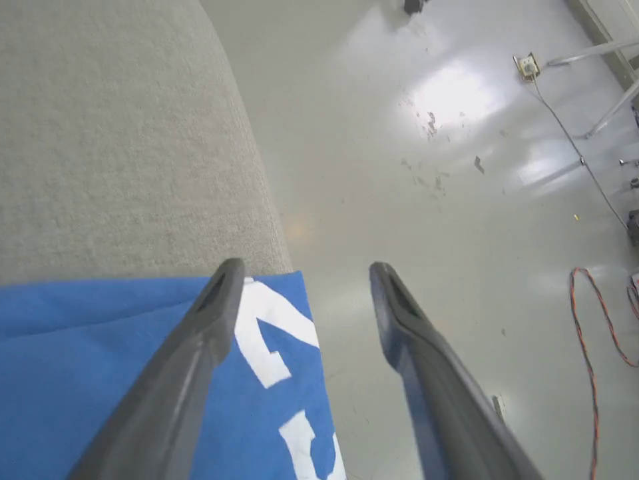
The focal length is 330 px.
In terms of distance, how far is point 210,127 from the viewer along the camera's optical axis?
215 mm

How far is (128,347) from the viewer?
0.468 feet

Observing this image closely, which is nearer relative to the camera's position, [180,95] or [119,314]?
[119,314]

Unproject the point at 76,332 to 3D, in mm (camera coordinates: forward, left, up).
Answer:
(131, 104, -40)

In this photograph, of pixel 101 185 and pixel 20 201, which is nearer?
pixel 20 201

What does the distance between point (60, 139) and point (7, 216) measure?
4.4 centimetres

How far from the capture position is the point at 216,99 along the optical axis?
227 millimetres

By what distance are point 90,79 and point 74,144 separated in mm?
41

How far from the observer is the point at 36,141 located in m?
0.140

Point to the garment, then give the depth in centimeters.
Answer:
(34, 373), 11.9 centimeters

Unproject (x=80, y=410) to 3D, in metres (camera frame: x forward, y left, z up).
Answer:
(0.126, 0.098, -0.070)

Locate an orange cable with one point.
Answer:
(580, 331)

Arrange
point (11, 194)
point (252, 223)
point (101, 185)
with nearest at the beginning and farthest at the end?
point (11, 194)
point (101, 185)
point (252, 223)

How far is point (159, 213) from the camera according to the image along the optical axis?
16.8 cm

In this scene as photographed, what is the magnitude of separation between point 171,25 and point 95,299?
187 millimetres

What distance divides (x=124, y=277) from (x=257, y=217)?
0.319 feet

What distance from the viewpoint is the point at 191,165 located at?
195mm

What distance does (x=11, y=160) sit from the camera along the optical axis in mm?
132

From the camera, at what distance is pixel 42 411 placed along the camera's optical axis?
0.388 ft
